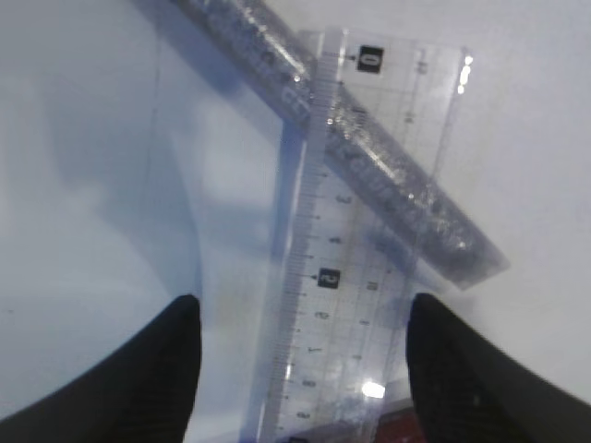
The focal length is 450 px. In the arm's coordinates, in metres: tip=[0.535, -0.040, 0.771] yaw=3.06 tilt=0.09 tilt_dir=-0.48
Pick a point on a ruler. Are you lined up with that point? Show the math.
Ruler: at (352, 279)
Going straight down, the gripper lands at: (305, 325)
Gap right in the image ≈ 0.012 m
Gap up in the image ≈ 0.016 m
Image right, in the arm's axes = (cos(yaw), sin(yaw)) = (cos(3.06), sin(3.06)) = (-0.997, 0.082)
Image up, in the arm's axes = (-sin(yaw), cos(yaw)) = (-0.082, -0.997)
Move = gap right × image right + gap up × image up = 0.012 × (-0.997, 0.082) + 0.016 × (-0.082, -0.997) = (-0.013, -0.015) m
Goal = tip + move = (0.535, -0.040) + (-0.013, -0.015) = (0.522, -0.055) m
Distance to move = √((-0.013)² + (-0.015)²) = 0.01985 m
Lined up (within 0.02 m)? 0.01985 < 0.02, so yes
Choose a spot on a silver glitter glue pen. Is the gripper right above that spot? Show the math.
Silver glitter glue pen: at (364, 154)
Going straight down, the gripper lands at: (305, 325)
Gap right in the image ≈ 0.013 m
Gap up in the image ≈ 0.047 m
Image right, in the arm's axes = (cos(yaw), sin(yaw)) = (cos(3.06), sin(3.06)) = (-0.997, 0.082)
Image up, in the arm's axes = (-sin(yaw), cos(yaw)) = (-0.082, -0.997)
Move = gap right × image right + gap up × image up = 0.013 × (-0.997, 0.082) + 0.047 × (-0.082, -0.997) = (-0.017, -0.046) m
Goal = tip + move = (0.535, -0.040) + (-0.017, -0.046) = (0.518, -0.086) m
Distance to move = √((-0.017)² + (-0.046)²) = 0.049 m
Lined up (within 0.02 m)? 0.049 ≥ 0.02, so no
